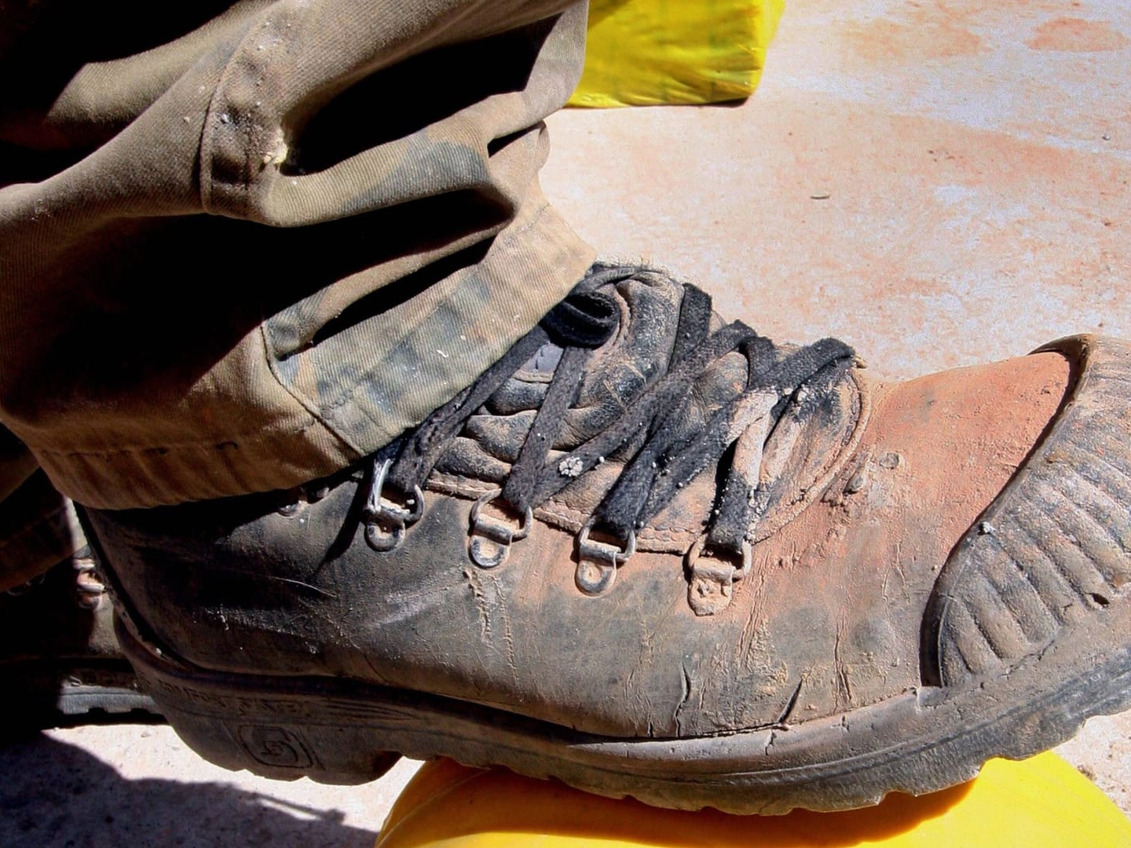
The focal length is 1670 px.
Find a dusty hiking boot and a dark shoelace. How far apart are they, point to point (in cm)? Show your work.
Dusty hiking boot: pixel (706, 564), depth: about 42.6 cm
Dark shoelace: pixel (641, 418), depth: about 44.2 cm
Difference across the image: about 4.1 cm
Depth difference = 44.2 - 42.6 = 1.6 cm
Total distance = sqrt(difference across the image^2 + depth difference^2) = sqrt(4.1^2 + 1.6^2) = 4.4 cm
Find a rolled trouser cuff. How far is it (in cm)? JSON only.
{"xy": [344, 381], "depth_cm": 41.7}
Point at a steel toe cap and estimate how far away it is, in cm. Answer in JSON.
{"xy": [1099, 520], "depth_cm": 39.4}
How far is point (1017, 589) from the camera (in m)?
0.39
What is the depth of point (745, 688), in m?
0.41
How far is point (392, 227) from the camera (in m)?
0.42
